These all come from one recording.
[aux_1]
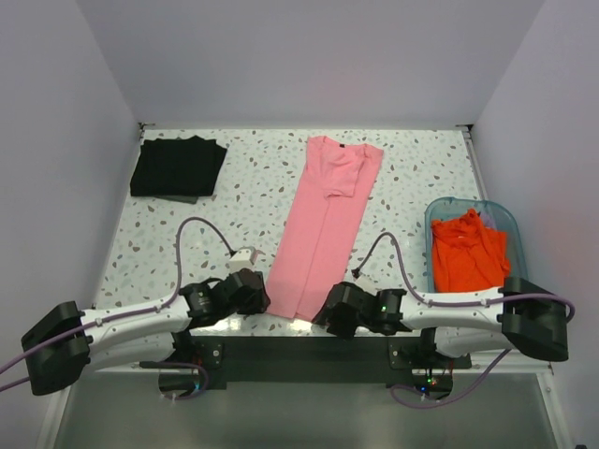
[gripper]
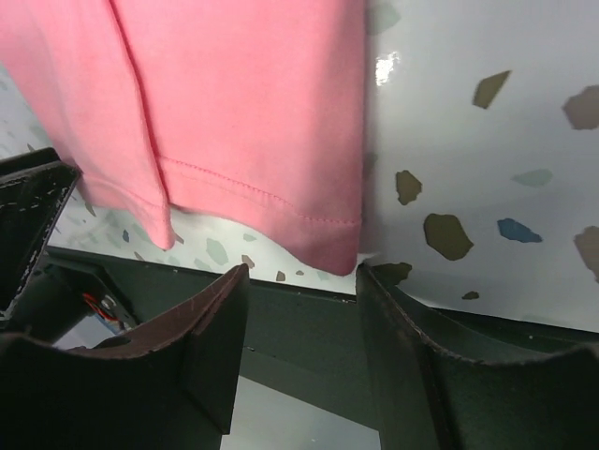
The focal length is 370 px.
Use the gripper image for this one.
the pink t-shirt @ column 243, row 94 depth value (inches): 4.7
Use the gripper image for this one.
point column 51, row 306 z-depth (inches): 13.8
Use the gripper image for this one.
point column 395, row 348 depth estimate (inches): 3.6
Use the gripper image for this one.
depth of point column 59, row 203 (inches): 7.8
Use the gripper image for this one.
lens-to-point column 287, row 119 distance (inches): 4.4
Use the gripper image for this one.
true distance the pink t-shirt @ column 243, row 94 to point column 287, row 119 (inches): 0.8
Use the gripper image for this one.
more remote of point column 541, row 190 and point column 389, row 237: point column 389, row 237
